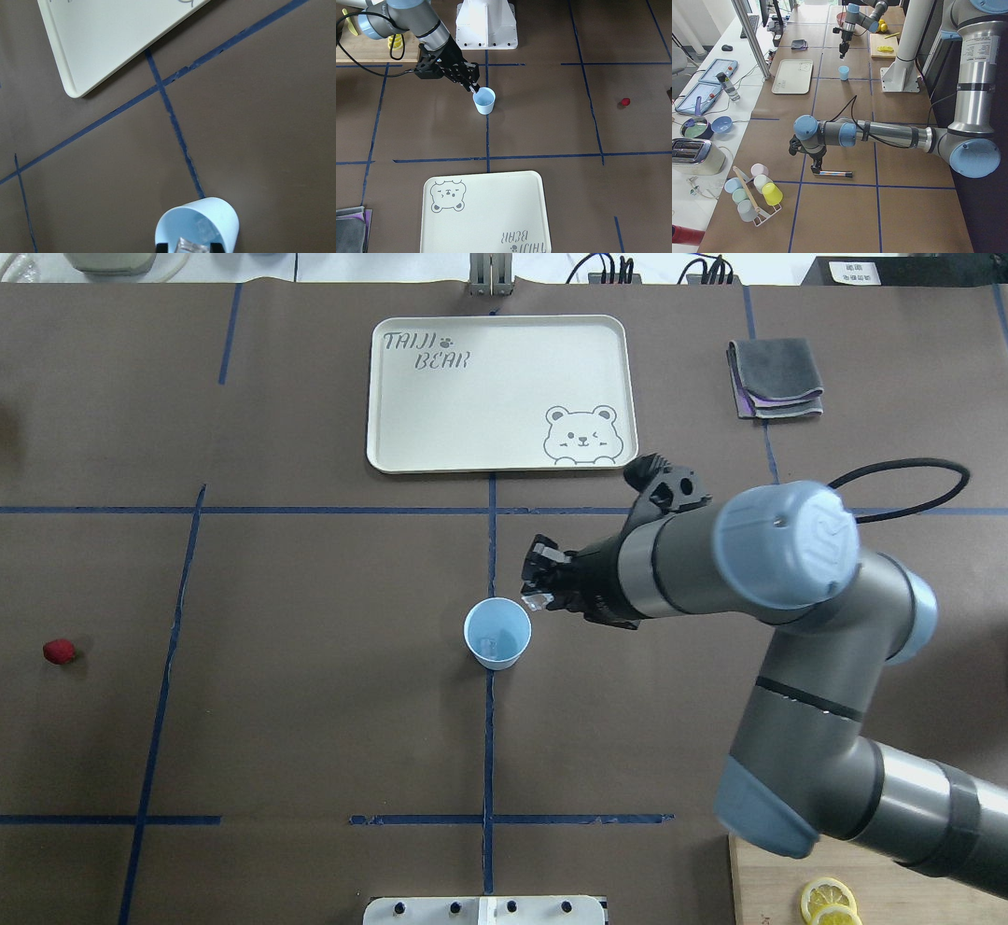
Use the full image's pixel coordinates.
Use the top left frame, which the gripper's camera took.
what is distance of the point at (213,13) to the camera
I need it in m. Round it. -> 0.30 meters.
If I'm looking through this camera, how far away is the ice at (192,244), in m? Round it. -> 0.17 meters.
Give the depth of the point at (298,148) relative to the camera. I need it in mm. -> 253 millimeters.
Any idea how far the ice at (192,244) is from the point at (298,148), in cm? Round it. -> 16 centimeters.
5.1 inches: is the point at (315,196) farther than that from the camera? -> Yep.
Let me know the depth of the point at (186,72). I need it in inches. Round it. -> 13 inches.
